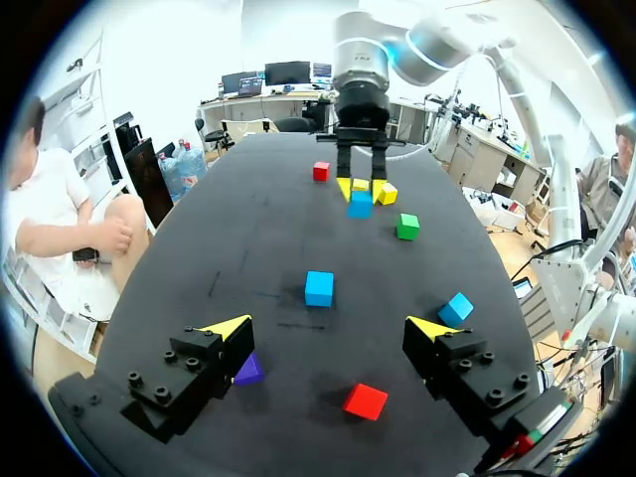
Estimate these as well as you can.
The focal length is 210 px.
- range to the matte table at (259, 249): 30.0 cm.
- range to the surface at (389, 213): 37.9 cm.
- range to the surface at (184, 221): 33.6 cm.
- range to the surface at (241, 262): 28.1 cm.
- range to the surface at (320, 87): 221.6 cm.
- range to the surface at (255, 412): 15.0 cm.
